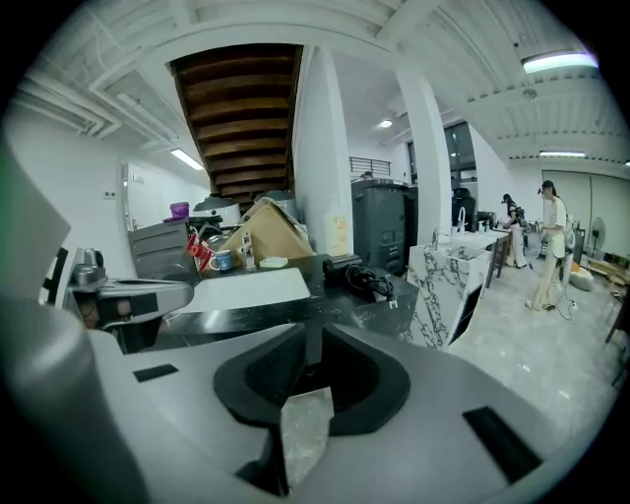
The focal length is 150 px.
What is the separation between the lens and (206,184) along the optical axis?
3.359 m

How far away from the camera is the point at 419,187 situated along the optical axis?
115.3 centimetres

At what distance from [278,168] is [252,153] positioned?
49.7 centimetres

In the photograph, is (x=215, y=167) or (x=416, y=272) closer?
(x=416, y=272)

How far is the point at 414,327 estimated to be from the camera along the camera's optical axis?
0.963 metres

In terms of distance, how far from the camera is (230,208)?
1496 millimetres

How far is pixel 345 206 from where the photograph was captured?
101.8 centimetres

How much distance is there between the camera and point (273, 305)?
360 millimetres

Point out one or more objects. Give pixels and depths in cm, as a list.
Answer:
- hair dryer (346, 269): 45.0 cm

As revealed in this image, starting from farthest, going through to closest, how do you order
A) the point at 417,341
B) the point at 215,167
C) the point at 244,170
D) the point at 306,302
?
the point at 244,170 > the point at 215,167 > the point at 417,341 > the point at 306,302

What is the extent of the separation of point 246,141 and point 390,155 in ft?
19.055

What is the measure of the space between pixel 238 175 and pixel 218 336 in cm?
255.1

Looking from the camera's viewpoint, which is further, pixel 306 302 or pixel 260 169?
pixel 260 169

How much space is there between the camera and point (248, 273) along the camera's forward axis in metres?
0.627

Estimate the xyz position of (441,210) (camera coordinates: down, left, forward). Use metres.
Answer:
(-0.342, -1.085, 1.008)

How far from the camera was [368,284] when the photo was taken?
1.205 ft

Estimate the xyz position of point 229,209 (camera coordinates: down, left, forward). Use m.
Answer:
(-0.456, 0.923, 1.484)

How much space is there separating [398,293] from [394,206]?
3.599ft
